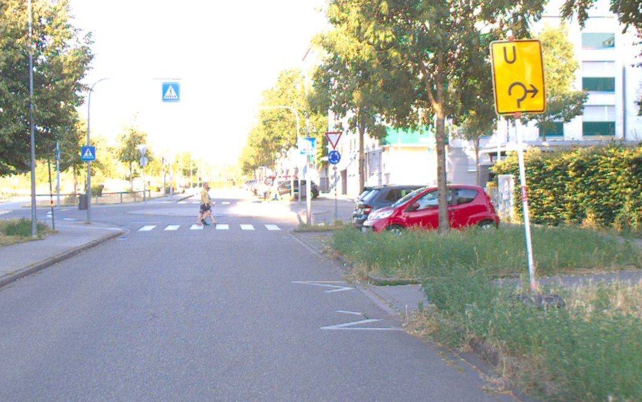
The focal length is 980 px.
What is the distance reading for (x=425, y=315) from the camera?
11.0 metres

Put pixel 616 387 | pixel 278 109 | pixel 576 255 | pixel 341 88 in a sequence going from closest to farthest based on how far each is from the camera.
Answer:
pixel 616 387
pixel 576 255
pixel 341 88
pixel 278 109

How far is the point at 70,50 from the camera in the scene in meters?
30.2

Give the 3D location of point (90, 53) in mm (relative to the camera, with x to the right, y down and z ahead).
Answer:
(-6836, -4152, 28759)

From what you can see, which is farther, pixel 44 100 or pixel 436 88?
pixel 44 100

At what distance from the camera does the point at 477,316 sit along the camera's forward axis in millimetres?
9674

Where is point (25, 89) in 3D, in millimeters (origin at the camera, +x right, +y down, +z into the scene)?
(-8804, -3157, 28765)

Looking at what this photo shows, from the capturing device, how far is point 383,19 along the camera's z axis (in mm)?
23707

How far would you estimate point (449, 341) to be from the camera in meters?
9.80

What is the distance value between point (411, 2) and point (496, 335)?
12807 mm

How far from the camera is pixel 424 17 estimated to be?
64.2 ft

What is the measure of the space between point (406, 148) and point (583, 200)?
129ft

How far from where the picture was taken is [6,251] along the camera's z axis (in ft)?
71.6

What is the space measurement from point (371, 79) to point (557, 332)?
16874 mm

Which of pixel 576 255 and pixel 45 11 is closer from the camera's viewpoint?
pixel 576 255

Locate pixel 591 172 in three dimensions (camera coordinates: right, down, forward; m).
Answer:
(7.39, -0.75, 27.44)

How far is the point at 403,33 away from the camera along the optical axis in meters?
20.8

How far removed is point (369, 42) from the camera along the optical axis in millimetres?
20351

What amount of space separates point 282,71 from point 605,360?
64137 millimetres

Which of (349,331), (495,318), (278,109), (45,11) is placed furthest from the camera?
(278,109)

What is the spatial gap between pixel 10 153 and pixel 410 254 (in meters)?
15.4

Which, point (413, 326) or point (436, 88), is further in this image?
point (436, 88)

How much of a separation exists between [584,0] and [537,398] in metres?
6.13
